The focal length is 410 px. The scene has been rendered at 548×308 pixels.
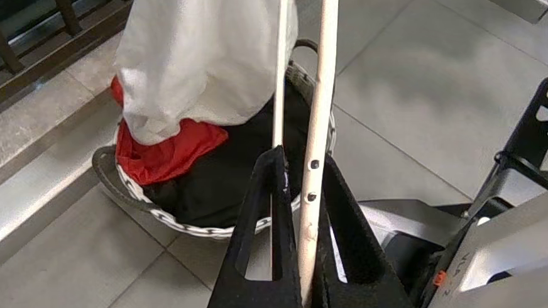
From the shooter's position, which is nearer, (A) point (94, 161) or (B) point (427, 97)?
(A) point (94, 161)

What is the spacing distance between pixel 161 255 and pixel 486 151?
903 mm

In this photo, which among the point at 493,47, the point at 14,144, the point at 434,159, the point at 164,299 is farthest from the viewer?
the point at 493,47

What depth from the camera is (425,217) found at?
2.462 ft

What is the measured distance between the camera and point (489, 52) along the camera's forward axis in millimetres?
1333

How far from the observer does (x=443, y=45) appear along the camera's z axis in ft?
4.343

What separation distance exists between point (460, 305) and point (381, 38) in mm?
1059

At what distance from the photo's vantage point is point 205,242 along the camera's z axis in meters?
0.930

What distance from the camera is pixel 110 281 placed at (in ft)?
2.827

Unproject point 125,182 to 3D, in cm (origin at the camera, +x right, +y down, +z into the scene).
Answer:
(-23.2, 4.5, 62.6)

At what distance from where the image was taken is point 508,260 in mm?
427

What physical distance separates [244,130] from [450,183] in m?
0.644

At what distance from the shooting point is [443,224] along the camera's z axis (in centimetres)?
75.0

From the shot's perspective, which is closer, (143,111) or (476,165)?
(143,111)

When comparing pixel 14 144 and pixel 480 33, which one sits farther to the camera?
pixel 480 33

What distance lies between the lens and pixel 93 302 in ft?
2.748

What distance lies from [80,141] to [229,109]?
39.7 cm

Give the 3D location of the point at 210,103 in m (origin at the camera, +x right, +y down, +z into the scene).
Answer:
(-0.097, -0.075, 0.616)

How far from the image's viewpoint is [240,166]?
2.203 feet

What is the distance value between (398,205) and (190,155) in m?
0.390

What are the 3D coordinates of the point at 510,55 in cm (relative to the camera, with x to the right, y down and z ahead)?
(74.8, -31.2, 133.7)

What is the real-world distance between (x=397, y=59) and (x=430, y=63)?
0.105 metres

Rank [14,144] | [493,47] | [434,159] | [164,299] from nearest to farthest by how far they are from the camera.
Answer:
[14,144] → [164,299] → [434,159] → [493,47]
